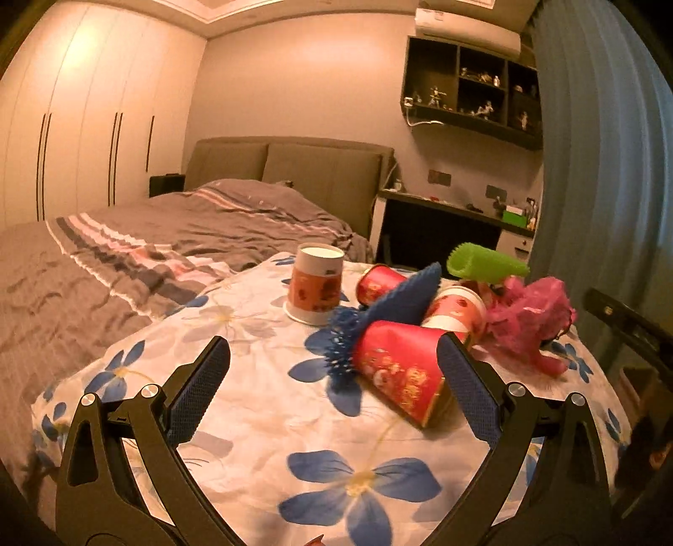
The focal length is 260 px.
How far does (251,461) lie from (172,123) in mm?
2961

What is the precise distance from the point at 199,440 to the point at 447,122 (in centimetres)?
195.7

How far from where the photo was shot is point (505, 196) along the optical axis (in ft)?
4.956

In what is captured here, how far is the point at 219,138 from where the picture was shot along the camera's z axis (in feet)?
6.492

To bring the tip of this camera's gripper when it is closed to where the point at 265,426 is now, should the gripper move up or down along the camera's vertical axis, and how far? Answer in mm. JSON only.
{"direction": "down", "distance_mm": 81}

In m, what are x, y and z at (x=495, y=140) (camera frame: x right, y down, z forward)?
(1.176, -0.923, 1.416)

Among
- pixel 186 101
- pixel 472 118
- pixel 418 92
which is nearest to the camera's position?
pixel 472 118

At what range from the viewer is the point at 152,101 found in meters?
1.626

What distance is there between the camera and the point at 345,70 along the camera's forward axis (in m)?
1.574

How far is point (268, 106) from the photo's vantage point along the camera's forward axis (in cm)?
183.2

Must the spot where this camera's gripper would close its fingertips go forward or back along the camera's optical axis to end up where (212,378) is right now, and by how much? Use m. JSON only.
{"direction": "back", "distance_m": 0.046}

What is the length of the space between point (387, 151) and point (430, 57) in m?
0.846

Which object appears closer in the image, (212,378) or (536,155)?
(212,378)

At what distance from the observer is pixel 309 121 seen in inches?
69.94

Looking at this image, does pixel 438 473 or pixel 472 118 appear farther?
pixel 472 118

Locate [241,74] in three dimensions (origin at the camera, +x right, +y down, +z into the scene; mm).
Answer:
(-886, -1856, 1821)

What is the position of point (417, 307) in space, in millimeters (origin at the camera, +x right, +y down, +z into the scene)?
(80, 38, 232)

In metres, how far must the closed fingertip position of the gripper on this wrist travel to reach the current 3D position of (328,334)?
0.147

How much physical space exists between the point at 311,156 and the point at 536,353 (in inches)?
68.77

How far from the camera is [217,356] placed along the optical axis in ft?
0.301

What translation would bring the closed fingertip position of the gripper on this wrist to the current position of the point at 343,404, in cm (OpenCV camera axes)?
(0.9, 7.6, 5.4)

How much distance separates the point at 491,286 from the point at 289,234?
104.0 centimetres

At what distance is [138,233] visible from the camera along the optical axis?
883 millimetres

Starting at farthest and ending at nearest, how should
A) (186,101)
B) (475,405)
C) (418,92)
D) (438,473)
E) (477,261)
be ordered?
(186,101) > (418,92) > (477,261) > (438,473) > (475,405)

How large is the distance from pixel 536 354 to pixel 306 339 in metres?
0.261

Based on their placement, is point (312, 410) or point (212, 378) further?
point (312, 410)

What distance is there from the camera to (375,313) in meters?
0.211
